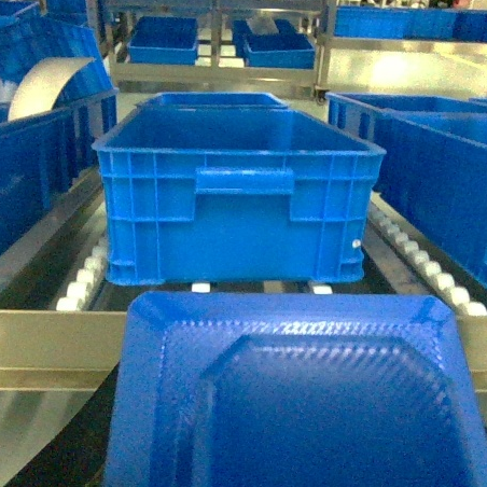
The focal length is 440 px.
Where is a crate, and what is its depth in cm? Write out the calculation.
Position in the image: (237, 195)
Endpoints: (105, 190), (372, 187)
Size in pixels = sqrt((372 - 105)^2 + (190 - 187)^2) = 267 px
Physical size ≈ 29.1 cm
Distance from the camera = focal length * physical size / size in pixels = 440 * 29.1 / 267 = 48.0 cm
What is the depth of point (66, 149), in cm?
79.5
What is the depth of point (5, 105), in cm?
80.2
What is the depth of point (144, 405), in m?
0.07
